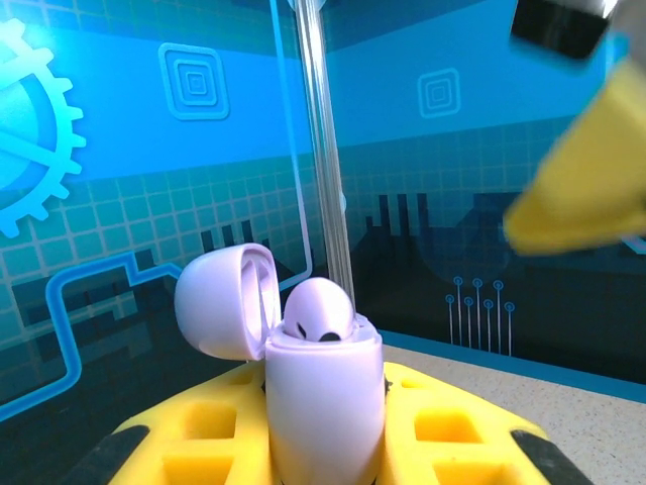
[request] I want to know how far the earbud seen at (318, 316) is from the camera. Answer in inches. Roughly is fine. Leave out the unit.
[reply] 3
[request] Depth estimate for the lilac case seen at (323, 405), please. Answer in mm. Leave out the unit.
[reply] 61
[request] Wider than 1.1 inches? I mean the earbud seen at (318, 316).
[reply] No
